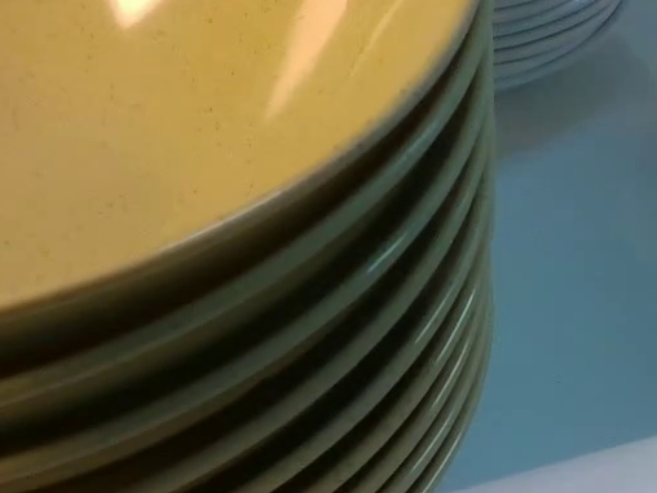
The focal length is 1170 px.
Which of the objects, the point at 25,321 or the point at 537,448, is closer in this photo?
the point at 25,321

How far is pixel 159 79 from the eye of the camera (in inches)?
12.79

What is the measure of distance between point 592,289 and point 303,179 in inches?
9.68

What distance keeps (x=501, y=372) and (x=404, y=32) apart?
6.21 inches

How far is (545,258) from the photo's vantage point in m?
0.41

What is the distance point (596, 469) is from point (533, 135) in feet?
0.92

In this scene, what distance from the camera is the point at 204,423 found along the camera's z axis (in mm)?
187

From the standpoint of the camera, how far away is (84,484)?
18.1cm

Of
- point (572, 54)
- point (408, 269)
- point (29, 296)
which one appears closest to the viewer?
point (29, 296)

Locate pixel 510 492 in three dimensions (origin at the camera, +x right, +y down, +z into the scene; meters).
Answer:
(0.028, 0.038, 0.180)

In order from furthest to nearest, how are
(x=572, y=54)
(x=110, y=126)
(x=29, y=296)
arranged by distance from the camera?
1. (x=572, y=54)
2. (x=110, y=126)
3. (x=29, y=296)

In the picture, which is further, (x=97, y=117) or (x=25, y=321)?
(x=97, y=117)

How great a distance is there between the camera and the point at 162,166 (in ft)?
1.05

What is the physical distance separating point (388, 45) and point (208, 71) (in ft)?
0.24

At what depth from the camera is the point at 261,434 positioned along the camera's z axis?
0.19 meters

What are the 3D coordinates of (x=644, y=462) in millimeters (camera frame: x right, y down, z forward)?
(50, 34, 183)

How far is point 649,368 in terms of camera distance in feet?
1.21

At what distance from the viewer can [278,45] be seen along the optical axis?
30.2 centimetres

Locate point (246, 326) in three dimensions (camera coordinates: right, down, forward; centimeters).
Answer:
(-1.3, 1.2, 18.2)

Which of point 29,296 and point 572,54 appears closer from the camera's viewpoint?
point 29,296

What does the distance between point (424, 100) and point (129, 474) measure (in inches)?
3.09

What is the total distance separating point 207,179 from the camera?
31.2 centimetres

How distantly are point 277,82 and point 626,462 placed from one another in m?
0.15
